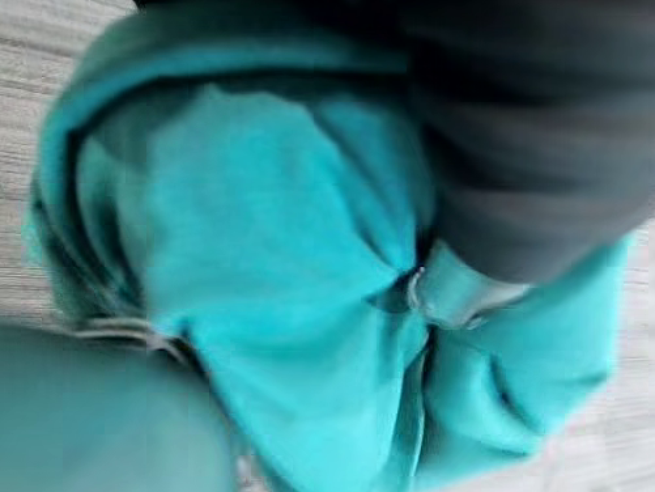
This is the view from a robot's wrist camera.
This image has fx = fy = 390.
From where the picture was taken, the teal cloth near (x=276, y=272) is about 8.0 centimeters away.
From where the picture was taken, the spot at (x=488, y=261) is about 8.1 centimeters away.
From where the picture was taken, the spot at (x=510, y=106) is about 6.2 centimeters away.
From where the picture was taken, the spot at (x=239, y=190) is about 7.7 centimeters away.
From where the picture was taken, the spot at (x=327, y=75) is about 7.6 centimeters away.
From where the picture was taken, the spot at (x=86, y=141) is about 8.1 centimeters away.
